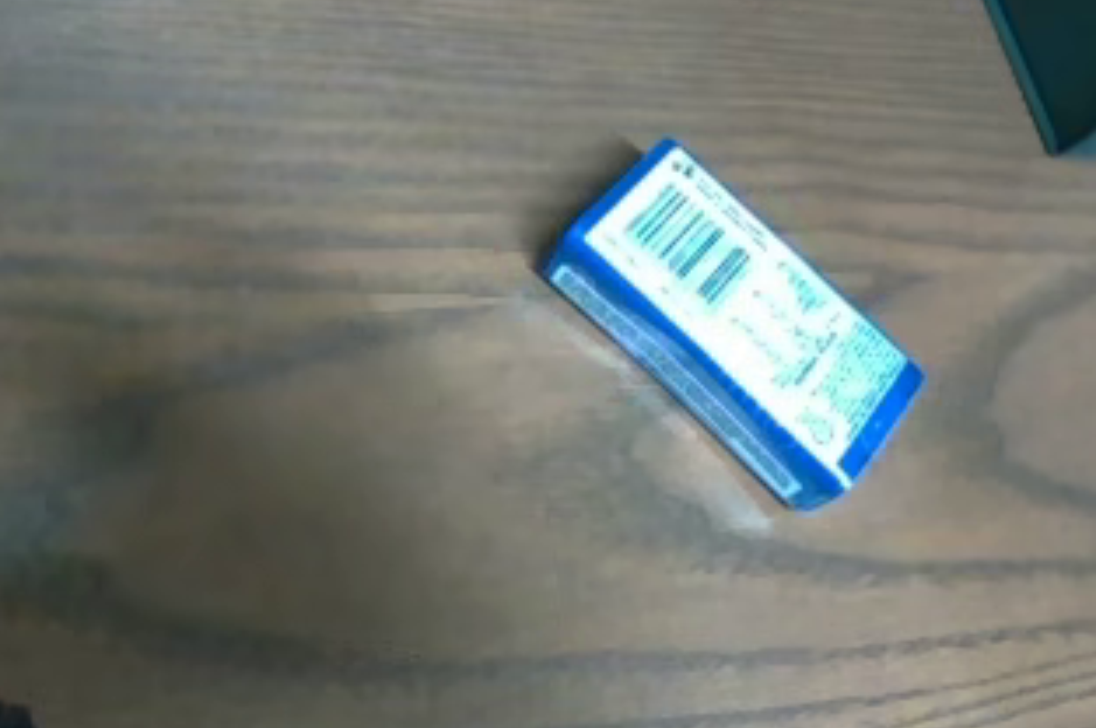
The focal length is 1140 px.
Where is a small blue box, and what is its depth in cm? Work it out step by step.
Position in the image: (670, 264)
Opposite edges: (602, 198), (874, 456)
Size in pixels = √((874 - 602)² + (456 - 198)²) = 375 px
Real size ≈ 7.6 cm
Depth = focal length · real size / size in pixels = 1140 · 7.6 / 375 = 23.1 cm
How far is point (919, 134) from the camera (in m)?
0.302
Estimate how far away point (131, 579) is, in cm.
19.4
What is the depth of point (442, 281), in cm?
23.6
